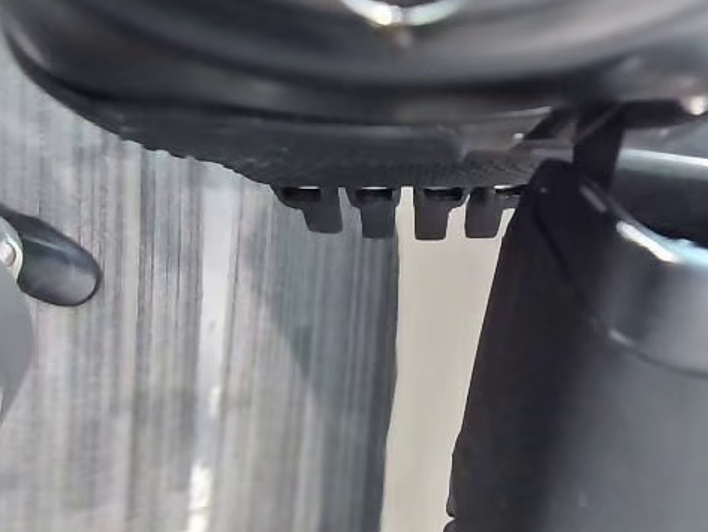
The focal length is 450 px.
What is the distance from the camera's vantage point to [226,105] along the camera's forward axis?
0.058 metres

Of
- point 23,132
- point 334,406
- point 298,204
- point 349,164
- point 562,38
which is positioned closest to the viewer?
point 562,38

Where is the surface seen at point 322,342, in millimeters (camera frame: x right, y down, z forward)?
(-45, 114, 667)

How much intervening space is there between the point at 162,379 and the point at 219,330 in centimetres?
9.0

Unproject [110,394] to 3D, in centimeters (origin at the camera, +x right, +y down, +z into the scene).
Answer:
(-29.7, 15.9, 58.8)

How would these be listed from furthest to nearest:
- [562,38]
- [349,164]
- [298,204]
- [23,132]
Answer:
[23,132]
[298,204]
[349,164]
[562,38]

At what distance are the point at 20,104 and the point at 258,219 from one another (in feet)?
0.881

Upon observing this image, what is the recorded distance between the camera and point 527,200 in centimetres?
6.2

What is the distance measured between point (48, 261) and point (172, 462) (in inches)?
11.68

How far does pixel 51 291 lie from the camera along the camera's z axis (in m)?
0.536

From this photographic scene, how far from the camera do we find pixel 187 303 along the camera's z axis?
1.964ft

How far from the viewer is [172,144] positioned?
2.87 inches

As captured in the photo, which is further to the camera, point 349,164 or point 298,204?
point 298,204

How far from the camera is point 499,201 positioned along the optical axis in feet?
0.349

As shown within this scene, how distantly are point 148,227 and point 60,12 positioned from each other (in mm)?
563

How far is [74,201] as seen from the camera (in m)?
0.543

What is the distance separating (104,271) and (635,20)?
0.611 m

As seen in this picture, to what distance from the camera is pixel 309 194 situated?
0.116m

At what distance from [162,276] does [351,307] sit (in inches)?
9.97

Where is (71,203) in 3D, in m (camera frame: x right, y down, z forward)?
(-0.315, -0.070, 0.542)

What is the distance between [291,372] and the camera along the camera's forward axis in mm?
660
